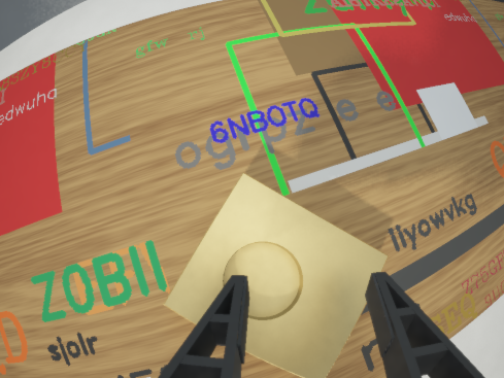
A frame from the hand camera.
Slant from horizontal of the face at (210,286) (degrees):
0
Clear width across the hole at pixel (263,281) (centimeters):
3.0
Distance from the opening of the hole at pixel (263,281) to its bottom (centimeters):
0.7
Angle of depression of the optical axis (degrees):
75
